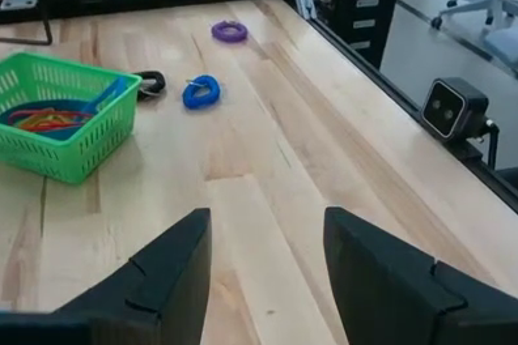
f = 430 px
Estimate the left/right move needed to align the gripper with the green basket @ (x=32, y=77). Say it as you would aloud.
twenty-two centimetres left

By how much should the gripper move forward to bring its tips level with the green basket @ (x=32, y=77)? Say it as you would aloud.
thirty-four centimetres

